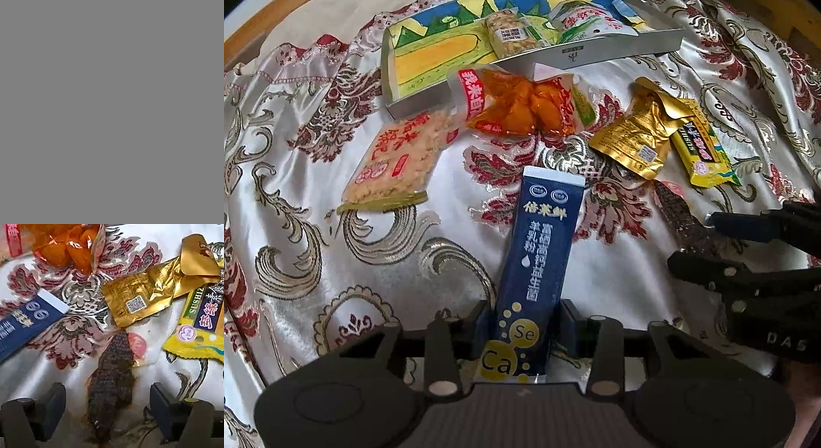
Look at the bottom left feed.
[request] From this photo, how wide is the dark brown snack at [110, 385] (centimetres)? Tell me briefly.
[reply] The real width of the dark brown snack at [110, 385] is roughly 2.9 centimetres.
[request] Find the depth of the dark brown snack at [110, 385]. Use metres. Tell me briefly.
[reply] In camera coordinates, the dark brown snack at [110, 385] has a depth of 0.168 metres.
